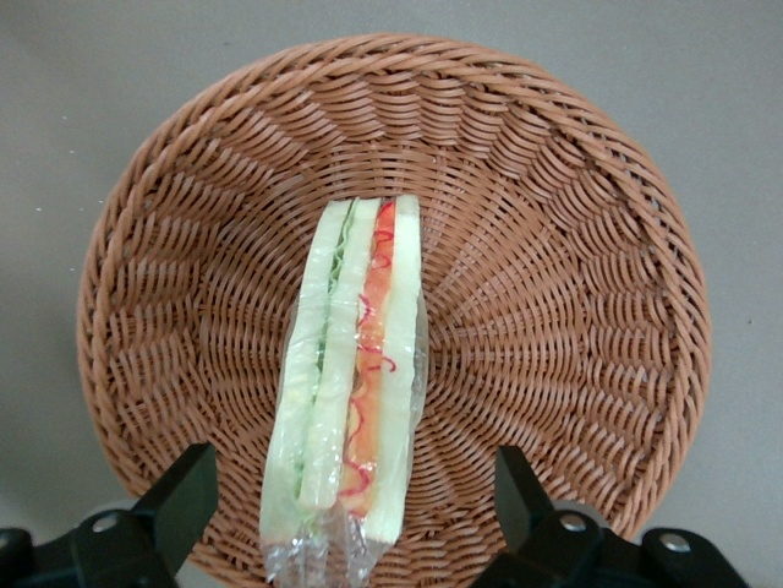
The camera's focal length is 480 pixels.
How far do the arm's fingertips sit from the sandwich at (x=350, y=393), in m? Answer in JSON.
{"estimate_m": 0.021}
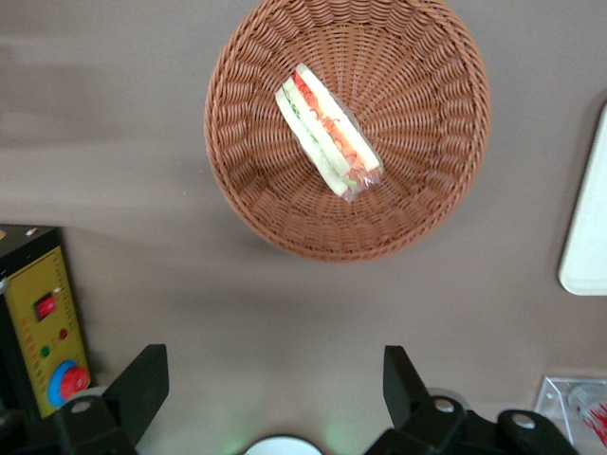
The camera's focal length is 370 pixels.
How far do the arm's fingertips sit from the yellow control box at (x=44, y=332), in m? Answer in JSON.
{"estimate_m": 0.435}
